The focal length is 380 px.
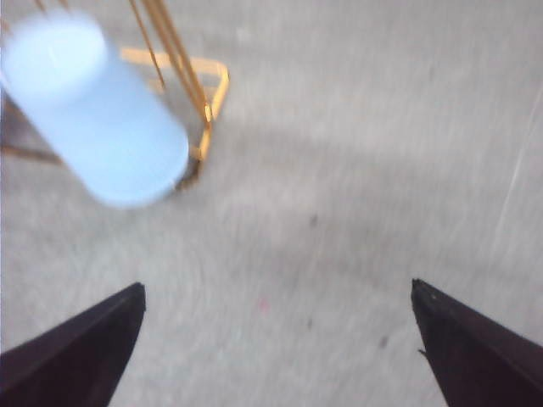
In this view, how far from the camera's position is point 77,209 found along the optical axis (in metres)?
0.327

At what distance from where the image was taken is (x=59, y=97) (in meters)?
0.188

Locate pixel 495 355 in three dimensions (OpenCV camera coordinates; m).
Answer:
(0.046, 0.032, 0.081)

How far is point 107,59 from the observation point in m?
0.198

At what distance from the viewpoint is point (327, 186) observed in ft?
1.054

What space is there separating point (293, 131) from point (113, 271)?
0.625 ft

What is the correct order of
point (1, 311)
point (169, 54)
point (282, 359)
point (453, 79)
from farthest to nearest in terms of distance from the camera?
point (453, 79), point (1, 311), point (282, 359), point (169, 54)

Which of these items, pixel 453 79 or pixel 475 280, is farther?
pixel 453 79

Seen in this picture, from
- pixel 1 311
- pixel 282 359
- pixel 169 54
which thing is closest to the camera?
pixel 169 54

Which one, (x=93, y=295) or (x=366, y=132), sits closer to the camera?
(x=93, y=295)

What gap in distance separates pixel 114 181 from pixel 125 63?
76mm

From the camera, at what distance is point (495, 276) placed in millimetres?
287

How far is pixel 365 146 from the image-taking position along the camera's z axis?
0.333 metres

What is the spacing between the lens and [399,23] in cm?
38.1

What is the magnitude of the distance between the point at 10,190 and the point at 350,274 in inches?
11.82

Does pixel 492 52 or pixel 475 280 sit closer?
pixel 475 280

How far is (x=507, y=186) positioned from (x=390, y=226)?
10.1 centimetres

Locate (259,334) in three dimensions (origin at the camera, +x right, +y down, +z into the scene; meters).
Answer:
(-0.014, 0.097, 0.282)

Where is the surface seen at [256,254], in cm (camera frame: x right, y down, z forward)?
(-1.8, 4.2, 30.4)

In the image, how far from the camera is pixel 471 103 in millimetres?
342

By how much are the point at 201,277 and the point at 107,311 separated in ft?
0.661

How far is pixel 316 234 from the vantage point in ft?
1.008

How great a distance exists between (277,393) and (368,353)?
0.070 m
